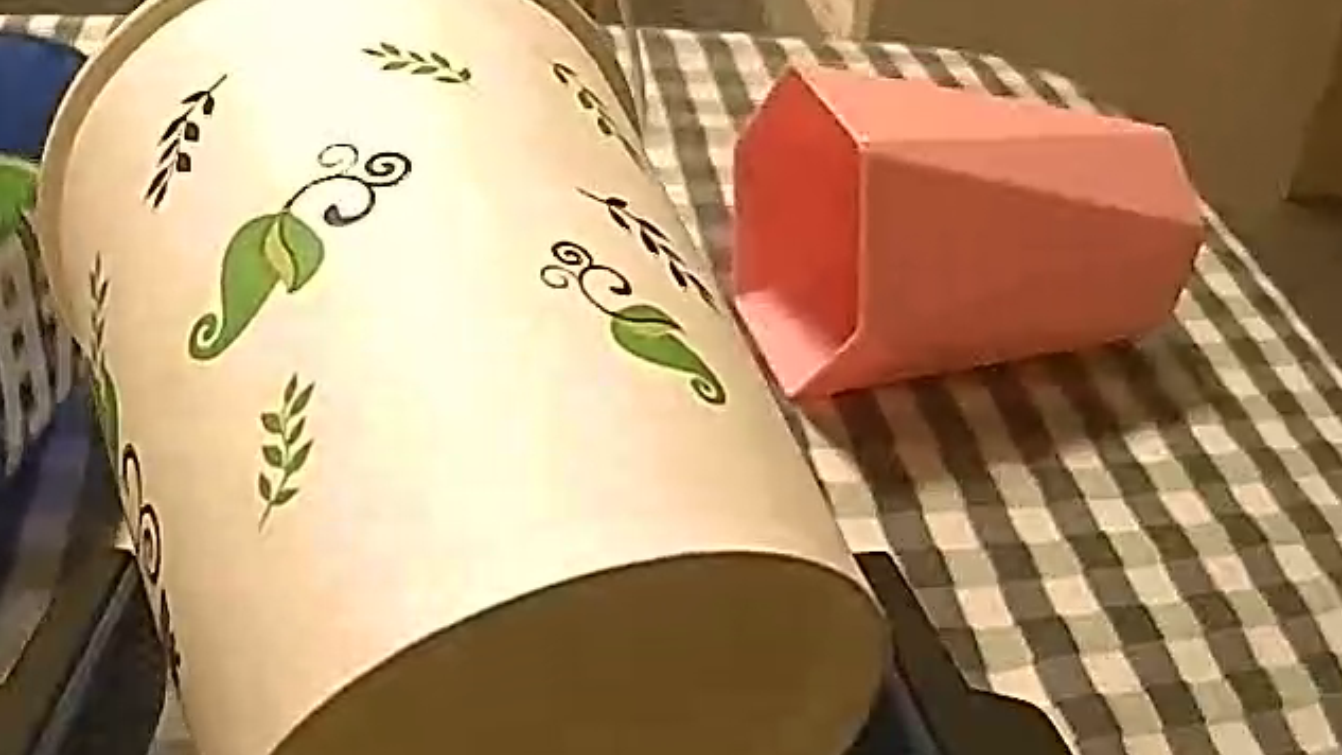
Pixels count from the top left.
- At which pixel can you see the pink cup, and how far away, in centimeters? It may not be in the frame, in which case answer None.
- (x=957, y=236), 24.7cm
